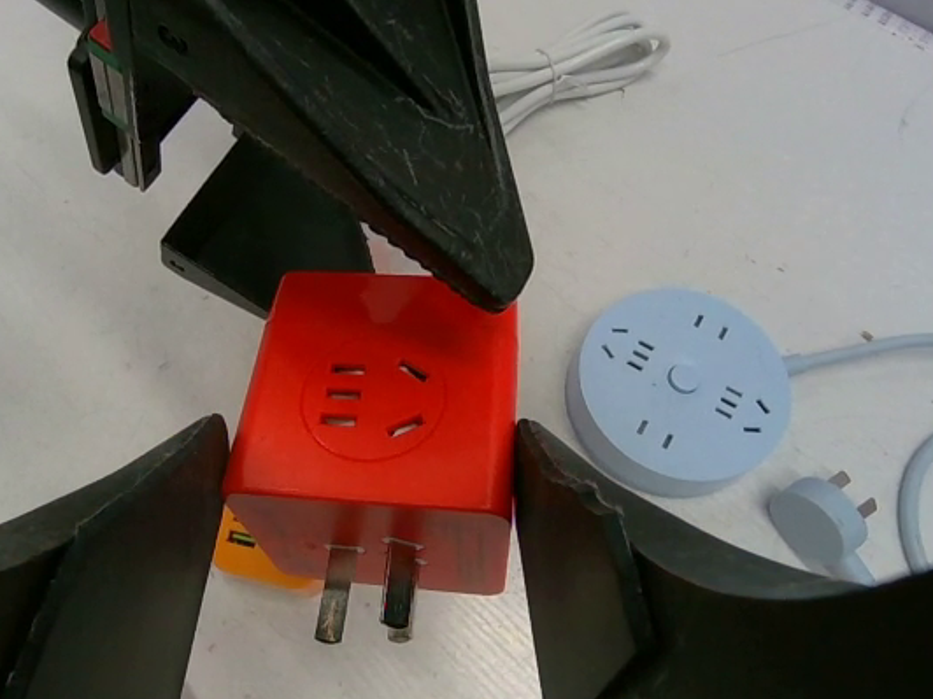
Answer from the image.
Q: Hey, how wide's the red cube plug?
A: approximately 2.2 in
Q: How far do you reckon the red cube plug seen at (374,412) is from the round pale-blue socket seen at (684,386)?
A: approximately 9.0 in
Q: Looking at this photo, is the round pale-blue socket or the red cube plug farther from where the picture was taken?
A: the round pale-blue socket
